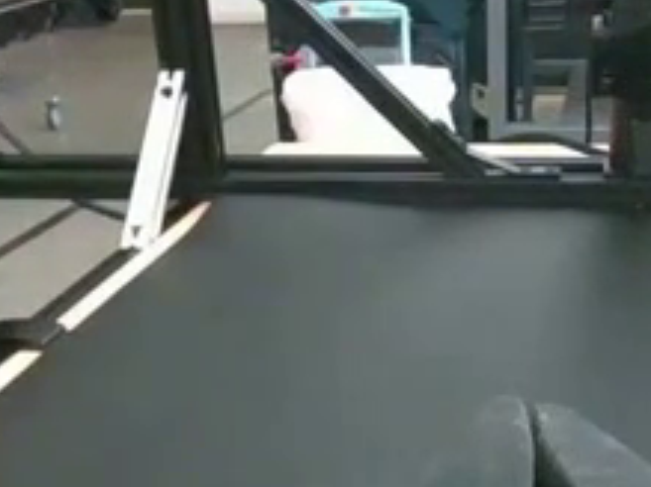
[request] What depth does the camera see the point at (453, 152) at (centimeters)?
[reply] ~77.2 cm
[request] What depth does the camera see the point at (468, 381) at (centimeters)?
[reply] ~49.1 cm
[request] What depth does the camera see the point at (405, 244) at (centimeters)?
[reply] ~68.7 cm
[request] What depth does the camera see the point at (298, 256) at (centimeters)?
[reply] ~68.4 cm
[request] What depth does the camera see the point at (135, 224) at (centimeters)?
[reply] ~74.4 cm
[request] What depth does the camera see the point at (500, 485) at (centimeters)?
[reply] ~8.1 cm
